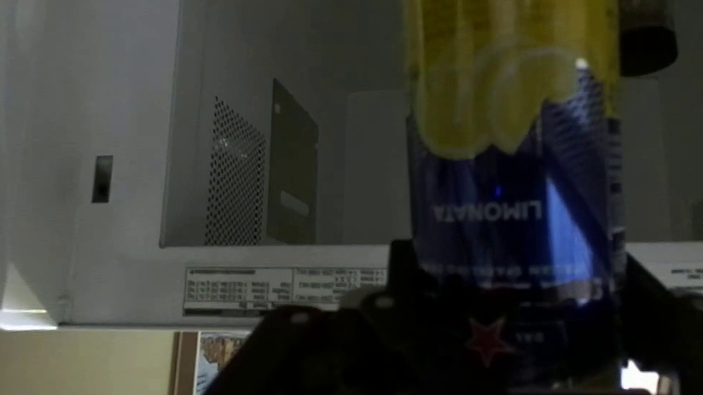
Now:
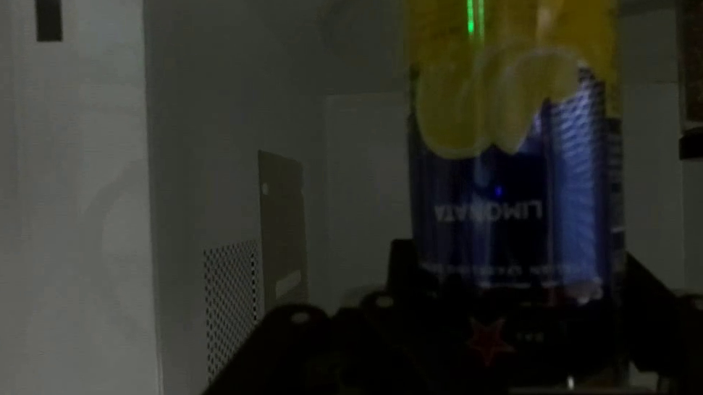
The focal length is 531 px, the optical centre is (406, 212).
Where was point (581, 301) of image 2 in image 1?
moved
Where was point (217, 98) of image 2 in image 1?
[237, 8]
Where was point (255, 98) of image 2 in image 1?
[272, 37]
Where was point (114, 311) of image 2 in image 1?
[144, 96]
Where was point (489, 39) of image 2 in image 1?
moved
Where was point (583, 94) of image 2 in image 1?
moved
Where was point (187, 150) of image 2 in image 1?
[208, 19]
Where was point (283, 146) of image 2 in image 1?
[297, 95]
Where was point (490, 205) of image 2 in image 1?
moved
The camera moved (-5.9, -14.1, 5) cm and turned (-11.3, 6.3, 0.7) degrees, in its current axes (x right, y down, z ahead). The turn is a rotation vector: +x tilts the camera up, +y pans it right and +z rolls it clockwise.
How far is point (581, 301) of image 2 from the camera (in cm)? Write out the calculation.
Same point in image 1: it moved, so can't triangulate
Depth ≈ 12.8 cm
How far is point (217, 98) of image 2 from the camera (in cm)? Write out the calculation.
Same point in image 1: (237, 8)
Lens distortion: small
Corrected for the turn = (237, 8) rotated by (11.3, -6.3, -0.7) degrees = (144, -134)
Parallax in y = -134 - 98 = -232 px
Pixels from centre = -134 - 212 = -346 px
Depth = (focal length * move down - pixels from centre * move ahead) / parallax = (531 * (-14.1) - (-346) * 5) / (-232) = (-7487.1 - (-1730)) / (-232) = -5757.1 / (-232) = 24.8 cm
